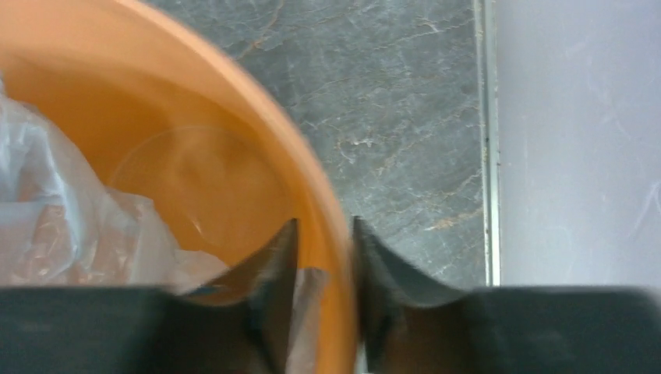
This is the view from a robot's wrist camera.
(1) How far is the surface at (574, 193) from where the picture was taken?
[A] 6.0 inches [B] 11.9 inches
Solution: B
(2) Determine whether the surface at (421, 103) or the surface at (235, 148) is closer to the camera.
[A] the surface at (235, 148) [B] the surface at (421, 103)
Solution: A
(3) Range to the surface at (637, 113)?
[A] 45.6 inches [B] 9.6 inches [C] 20.9 inches
Solution: B
(4) What is the depth value of the surface at (374, 347)?
[A] 25.8 inches [B] 6.5 inches [C] 13.0 inches [D] 3.3 inches
Solution: D
